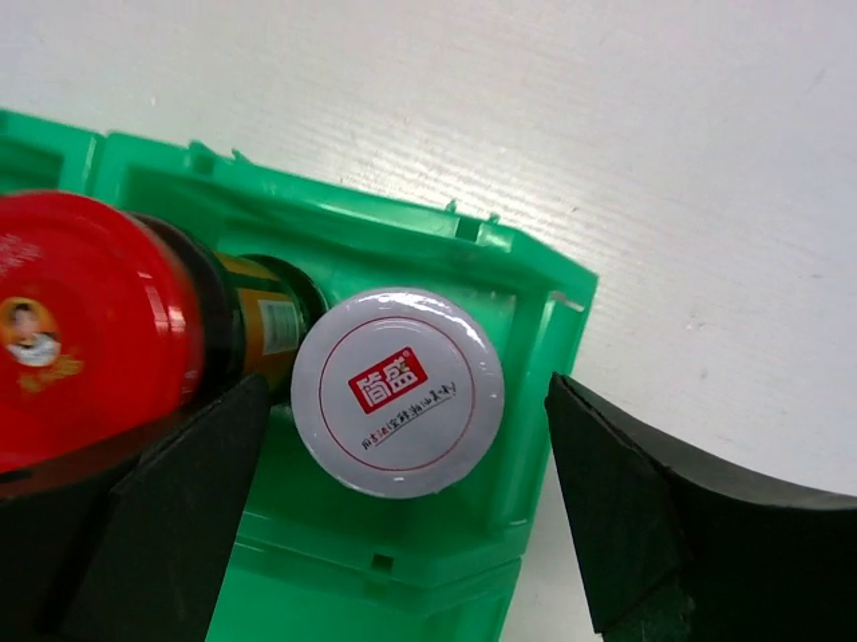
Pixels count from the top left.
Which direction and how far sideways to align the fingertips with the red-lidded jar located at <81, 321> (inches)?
About 2.6 inches to the left, I think.

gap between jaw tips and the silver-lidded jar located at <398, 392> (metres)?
I estimate 0.003 metres.

